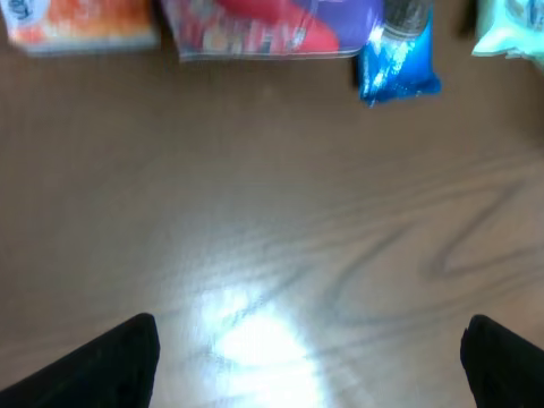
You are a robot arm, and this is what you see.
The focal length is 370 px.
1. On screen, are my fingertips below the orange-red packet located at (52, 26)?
yes
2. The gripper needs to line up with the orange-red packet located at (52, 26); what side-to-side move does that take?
13.4cm to the left
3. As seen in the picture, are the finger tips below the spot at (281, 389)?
no
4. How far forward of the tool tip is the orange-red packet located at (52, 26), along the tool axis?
14.1cm
